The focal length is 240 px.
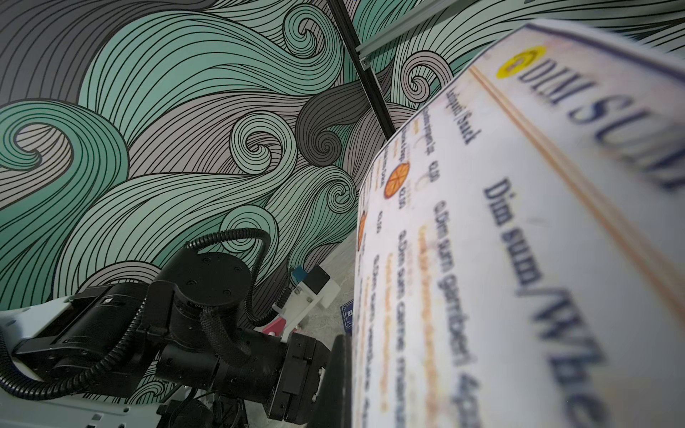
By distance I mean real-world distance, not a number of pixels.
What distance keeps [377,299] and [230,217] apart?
23.51 inches

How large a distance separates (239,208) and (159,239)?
0.564ft

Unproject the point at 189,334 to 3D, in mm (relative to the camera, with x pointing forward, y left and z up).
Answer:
(192, 127, -92)

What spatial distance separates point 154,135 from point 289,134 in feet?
0.948

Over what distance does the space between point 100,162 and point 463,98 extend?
2.048 ft

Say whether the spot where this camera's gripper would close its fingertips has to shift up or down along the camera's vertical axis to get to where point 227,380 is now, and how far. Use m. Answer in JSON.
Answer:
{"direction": "down", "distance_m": 0.094}

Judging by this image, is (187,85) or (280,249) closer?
(187,85)

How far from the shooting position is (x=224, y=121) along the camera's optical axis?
0.554 metres

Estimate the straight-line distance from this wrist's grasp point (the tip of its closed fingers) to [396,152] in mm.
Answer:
77

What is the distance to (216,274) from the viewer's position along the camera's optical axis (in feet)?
0.666

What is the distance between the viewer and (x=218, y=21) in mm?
521

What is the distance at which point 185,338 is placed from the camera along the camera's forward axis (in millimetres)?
193

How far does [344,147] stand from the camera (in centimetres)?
74.7

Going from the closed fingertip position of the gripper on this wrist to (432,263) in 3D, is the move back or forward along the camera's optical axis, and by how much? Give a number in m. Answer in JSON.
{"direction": "back", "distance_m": 0.031}

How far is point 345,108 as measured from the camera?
725mm

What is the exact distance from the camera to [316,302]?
0.287 metres

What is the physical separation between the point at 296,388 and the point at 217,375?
7.2cm

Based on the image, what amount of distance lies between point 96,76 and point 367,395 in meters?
0.645

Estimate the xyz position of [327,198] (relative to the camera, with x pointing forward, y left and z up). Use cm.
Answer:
(74.4, 6.2, 4.0)

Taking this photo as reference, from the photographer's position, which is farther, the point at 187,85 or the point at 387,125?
the point at 387,125

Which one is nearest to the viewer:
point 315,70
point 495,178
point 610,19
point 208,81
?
point 495,178

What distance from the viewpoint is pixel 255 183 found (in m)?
0.616

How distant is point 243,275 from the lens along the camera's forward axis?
21.4 cm

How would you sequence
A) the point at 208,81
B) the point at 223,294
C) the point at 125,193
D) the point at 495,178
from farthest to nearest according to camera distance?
1. the point at 208,81
2. the point at 125,193
3. the point at 223,294
4. the point at 495,178

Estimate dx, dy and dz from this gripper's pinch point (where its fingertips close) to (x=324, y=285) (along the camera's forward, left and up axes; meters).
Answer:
(0.201, 0.029, -0.034)

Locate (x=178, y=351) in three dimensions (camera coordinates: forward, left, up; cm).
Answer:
(20.9, 14.8, -11.3)
